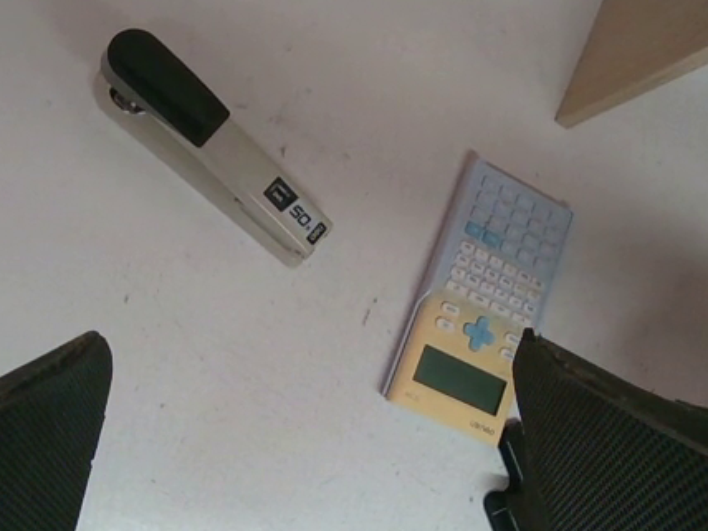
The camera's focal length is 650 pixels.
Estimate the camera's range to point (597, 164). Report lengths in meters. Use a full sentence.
Relative to the camera, point (597, 164) sits at a depth of 0.46 m.
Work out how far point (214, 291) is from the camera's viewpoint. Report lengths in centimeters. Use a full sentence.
From the lens, point (214, 291) is about 36 cm away.
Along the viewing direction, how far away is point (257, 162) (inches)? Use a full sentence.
The range from the camera to point (257, 162) is 13 in.
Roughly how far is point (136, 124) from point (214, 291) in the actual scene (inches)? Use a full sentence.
The estimated distance from point (214, 291) to point (136, 124) is 4 in.
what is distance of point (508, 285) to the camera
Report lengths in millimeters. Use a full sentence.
Point (508, 285) is at a depth of 407 mm.
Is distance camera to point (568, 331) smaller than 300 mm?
No.
